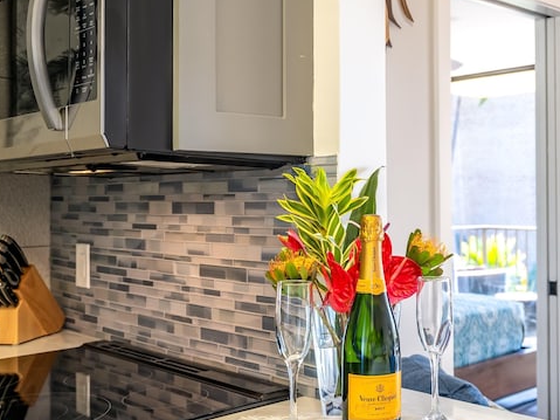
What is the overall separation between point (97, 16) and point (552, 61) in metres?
2.48

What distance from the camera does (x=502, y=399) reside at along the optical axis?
4.23 m

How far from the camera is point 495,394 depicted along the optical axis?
4156mm

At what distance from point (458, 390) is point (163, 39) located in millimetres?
969

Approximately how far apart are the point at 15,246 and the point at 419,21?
4.66 feet

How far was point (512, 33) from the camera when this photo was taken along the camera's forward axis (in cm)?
485

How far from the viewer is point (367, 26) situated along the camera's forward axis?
136 centimetres

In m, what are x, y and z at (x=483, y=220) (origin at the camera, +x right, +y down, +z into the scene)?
(1.96, 0.10, 6.93)

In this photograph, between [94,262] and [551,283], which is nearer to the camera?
[94,262]

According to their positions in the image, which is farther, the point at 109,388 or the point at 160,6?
the point at 109,388

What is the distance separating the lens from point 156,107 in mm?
1227

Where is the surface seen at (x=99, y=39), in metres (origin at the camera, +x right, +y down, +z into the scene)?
(-0.29, -0.27, 1.18)

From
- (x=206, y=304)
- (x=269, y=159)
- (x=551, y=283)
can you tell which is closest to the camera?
(x=269, y=159)

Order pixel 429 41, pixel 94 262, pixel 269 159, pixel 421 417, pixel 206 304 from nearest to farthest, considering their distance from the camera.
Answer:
pixel 421 417, pixel 269 159, pixel 206 304, pixel 94 262, pixel 429 41

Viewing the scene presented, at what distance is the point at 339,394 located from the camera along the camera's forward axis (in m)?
1.17

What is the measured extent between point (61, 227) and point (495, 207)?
539 cm

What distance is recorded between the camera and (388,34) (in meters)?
2.26

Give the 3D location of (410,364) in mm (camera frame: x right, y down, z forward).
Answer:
(324, 382, 1782)

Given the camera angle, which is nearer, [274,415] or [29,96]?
[274,415]

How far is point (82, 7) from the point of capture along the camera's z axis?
1.23m

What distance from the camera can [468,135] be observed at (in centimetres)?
706

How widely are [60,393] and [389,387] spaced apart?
779 mm

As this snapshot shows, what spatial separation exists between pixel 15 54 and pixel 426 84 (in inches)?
53.4
